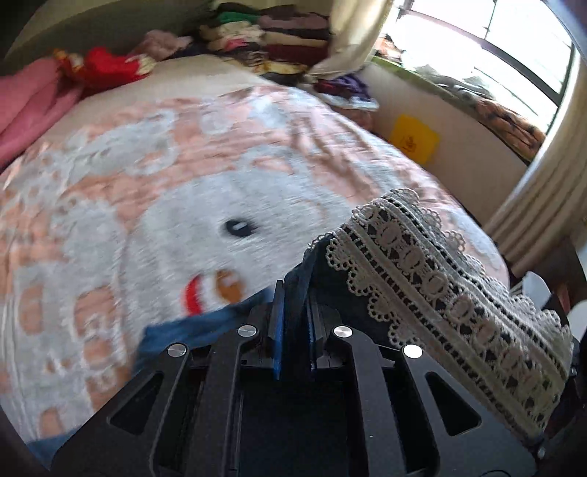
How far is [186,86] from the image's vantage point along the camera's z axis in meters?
0.520

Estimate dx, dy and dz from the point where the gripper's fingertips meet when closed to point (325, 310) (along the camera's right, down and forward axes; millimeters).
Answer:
(13, -4, -42)

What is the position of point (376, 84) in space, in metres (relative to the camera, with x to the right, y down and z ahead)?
(0.613, -1.106, 1.316)

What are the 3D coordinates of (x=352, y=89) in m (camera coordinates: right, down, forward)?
(0.377, -0.922, 1.194)

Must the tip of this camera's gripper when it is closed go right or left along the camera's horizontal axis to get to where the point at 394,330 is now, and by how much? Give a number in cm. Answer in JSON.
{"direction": "right", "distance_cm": 4.5}

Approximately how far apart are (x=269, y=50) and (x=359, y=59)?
612 millimetres

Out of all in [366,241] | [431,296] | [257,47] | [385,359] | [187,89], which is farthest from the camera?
[257,47]

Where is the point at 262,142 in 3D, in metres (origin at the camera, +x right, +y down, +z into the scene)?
(-0.047, -0.143, 0.328)

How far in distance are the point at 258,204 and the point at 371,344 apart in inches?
7.67

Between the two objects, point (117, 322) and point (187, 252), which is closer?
point (117, 322)

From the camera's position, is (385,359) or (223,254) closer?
(385,359)

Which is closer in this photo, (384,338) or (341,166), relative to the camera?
(384,338)

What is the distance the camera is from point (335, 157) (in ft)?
1.081

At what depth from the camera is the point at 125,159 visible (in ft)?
0.775

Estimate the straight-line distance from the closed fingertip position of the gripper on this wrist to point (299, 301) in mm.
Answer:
25

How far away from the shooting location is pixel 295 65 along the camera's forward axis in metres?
1.286

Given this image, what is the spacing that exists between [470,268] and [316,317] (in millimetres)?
80

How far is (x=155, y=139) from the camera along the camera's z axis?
0.903 ft

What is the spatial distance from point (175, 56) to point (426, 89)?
1.631m

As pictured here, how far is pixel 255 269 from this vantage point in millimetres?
186

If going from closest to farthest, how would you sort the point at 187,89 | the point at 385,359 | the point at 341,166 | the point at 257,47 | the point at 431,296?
the point at 385,359
the point at 431,296
the point at 341,166
the point at 187,89
the point at 257,47

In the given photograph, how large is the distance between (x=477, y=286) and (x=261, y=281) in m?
0.151

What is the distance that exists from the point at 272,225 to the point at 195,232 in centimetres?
7.5

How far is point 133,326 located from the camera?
0.416 ft

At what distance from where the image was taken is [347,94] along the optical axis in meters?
1.197

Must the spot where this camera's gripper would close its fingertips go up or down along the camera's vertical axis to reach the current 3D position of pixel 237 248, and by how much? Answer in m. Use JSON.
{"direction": "up", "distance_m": 0.022}

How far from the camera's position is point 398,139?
1.316 meters
